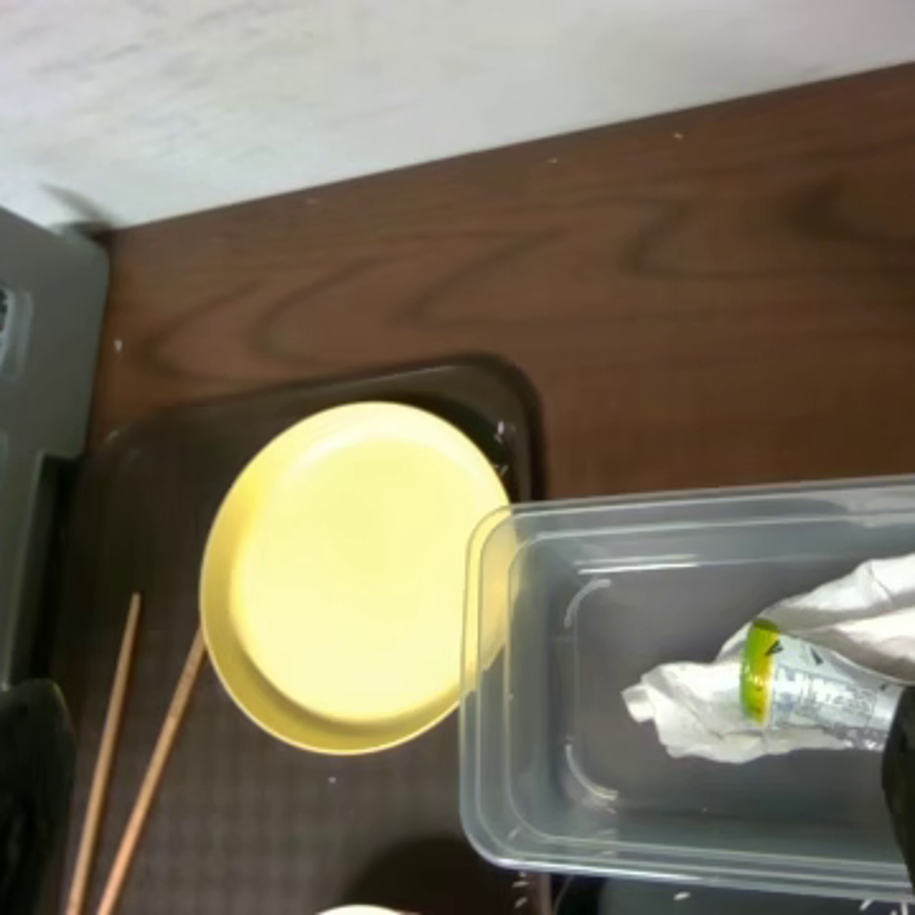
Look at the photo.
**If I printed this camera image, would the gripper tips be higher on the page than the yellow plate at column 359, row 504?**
no

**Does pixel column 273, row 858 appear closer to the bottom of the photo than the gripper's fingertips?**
yes

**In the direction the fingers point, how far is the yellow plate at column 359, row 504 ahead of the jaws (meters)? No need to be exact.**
about 0.34 meters

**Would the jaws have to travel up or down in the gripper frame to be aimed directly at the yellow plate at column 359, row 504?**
down

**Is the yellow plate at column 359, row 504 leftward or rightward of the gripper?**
left

